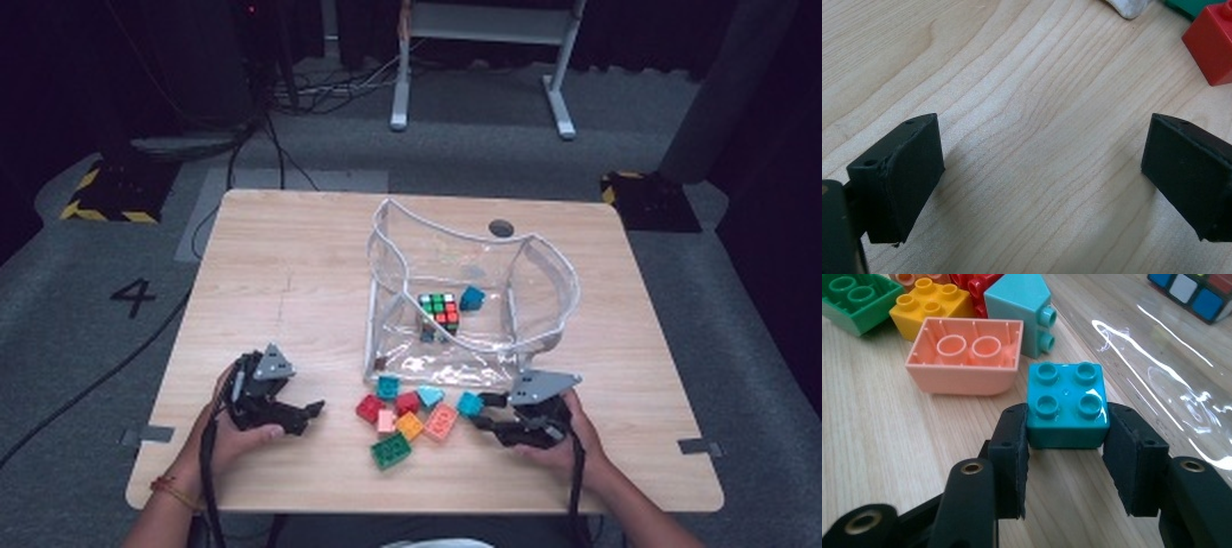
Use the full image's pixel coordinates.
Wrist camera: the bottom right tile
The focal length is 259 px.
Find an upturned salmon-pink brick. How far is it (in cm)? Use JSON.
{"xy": [963, 357], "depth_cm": 11.6}
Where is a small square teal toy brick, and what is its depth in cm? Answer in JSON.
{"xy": [1067, 406], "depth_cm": 8.6}
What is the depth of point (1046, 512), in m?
0.10
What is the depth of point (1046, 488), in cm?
10.4
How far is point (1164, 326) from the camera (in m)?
0.16
